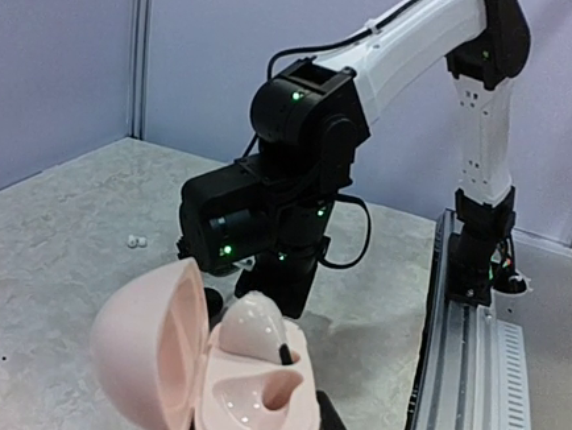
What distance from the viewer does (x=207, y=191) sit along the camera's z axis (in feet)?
1.033

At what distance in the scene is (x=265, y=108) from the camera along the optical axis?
32.9 cm

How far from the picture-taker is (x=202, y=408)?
2.72 inches

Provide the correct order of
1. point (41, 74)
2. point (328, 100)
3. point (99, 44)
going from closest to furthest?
point (328, 100)
point (41, 74)
point (99, 44)

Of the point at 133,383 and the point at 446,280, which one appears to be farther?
the point at 446,280

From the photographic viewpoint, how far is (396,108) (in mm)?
822

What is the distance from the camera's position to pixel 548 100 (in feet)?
2.348

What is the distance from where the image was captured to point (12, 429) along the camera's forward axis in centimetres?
31.2

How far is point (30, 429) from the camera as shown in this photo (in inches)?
12.53

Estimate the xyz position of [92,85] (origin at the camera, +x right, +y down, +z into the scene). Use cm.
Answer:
(-40.5, -27.0, 85.3)

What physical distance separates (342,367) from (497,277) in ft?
1.090

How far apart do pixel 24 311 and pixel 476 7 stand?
570 millimetres

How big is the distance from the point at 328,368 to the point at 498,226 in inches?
12.14

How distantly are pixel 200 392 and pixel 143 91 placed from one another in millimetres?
1037

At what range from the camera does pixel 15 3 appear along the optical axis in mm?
595

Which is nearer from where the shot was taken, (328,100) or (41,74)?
(328,100)

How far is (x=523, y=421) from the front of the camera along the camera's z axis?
1.328 ft

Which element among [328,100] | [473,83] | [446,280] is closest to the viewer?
[328,100]

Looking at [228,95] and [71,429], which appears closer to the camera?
[71,429]

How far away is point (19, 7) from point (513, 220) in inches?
33.66

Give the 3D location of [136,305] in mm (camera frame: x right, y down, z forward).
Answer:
(-25, 16, 73)

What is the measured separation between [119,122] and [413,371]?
835mm

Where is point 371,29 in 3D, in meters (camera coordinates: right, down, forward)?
(0.073, -0.154, 0.350)
